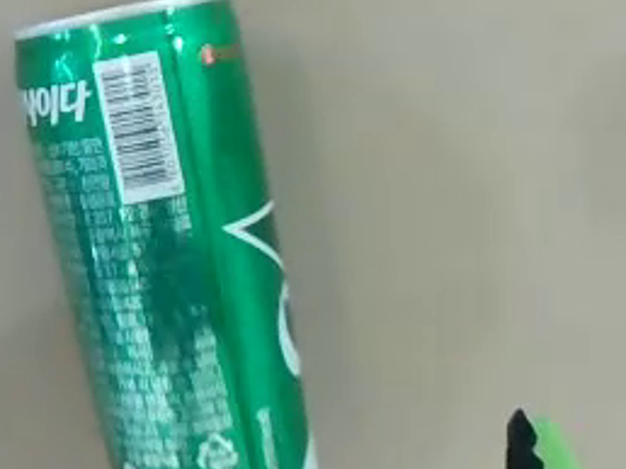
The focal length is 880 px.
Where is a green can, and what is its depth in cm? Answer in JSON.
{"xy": [139, 110], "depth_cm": 17.9}
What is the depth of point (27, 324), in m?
0.24
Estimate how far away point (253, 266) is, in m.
0.19
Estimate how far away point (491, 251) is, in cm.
24.9
